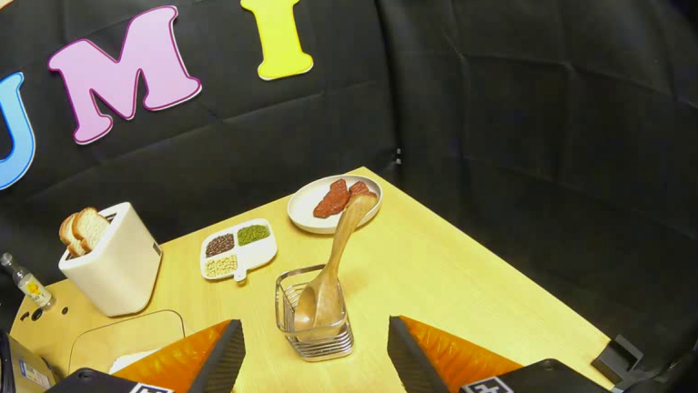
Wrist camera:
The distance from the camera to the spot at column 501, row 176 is 76.3 cm.
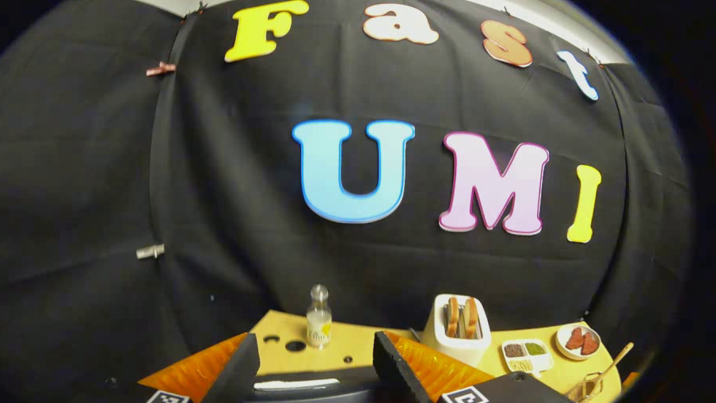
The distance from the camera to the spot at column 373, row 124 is 68.1 cm.
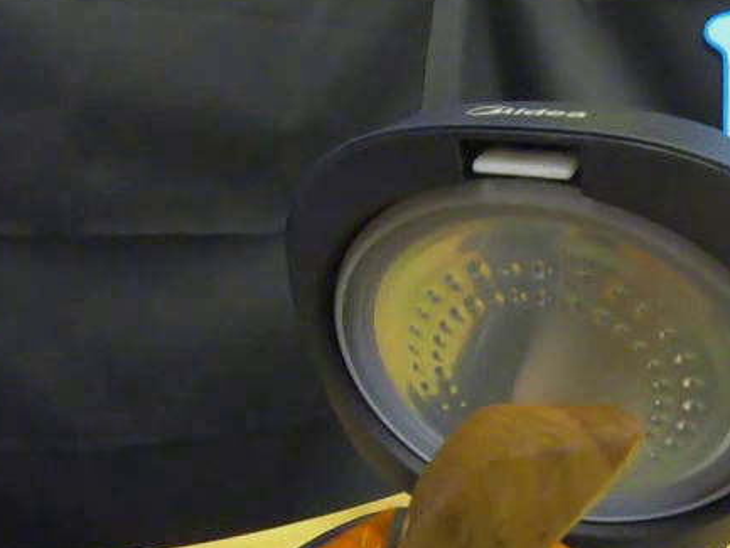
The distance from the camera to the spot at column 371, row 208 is 19.9 cm.
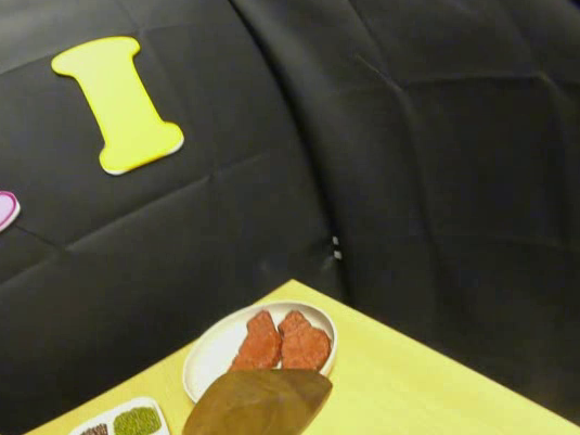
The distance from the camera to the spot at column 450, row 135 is 58.4 cm.
